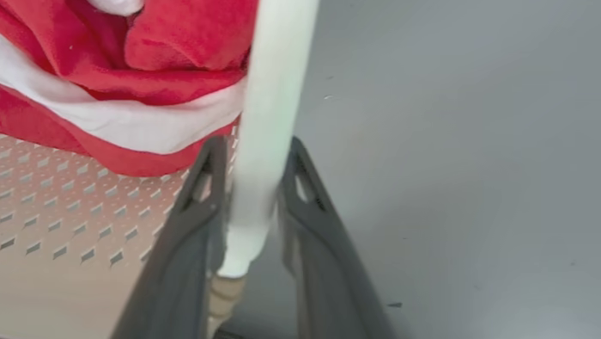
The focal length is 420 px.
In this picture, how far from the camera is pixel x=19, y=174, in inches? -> Maybe 8.1 in.
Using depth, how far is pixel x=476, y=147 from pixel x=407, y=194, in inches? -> Close to 2.5 in.
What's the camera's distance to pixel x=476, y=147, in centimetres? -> 34.3 cm or so.
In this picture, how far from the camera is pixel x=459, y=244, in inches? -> 15.0 in or so.
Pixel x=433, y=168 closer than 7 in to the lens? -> No.
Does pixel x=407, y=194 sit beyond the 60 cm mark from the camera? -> No.
